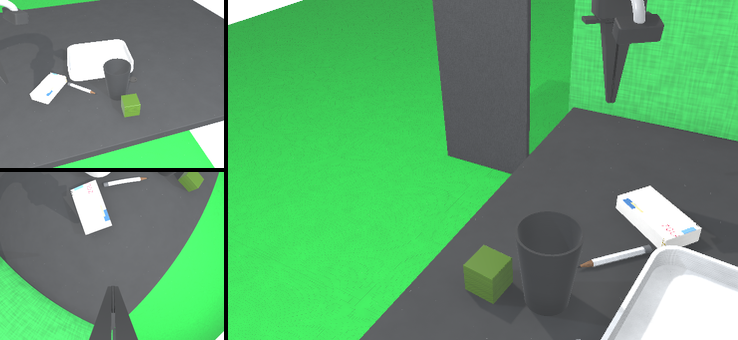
The camera sees the box at pixel <90, 207> at a depth of 226 millimetres.
The camera is separated from the cube at pixel <191, 180> by 184 millimetres.
From the box at pixel <90, 207> to the cube at pixel <191, 180> it is 253 millimetres.
Pixel <216, 233> lies at roughly 1104 millimetres from the camera.
Along the camera's viewing axis, the pencil at pixel <124, 181> is 223 millimetres out.
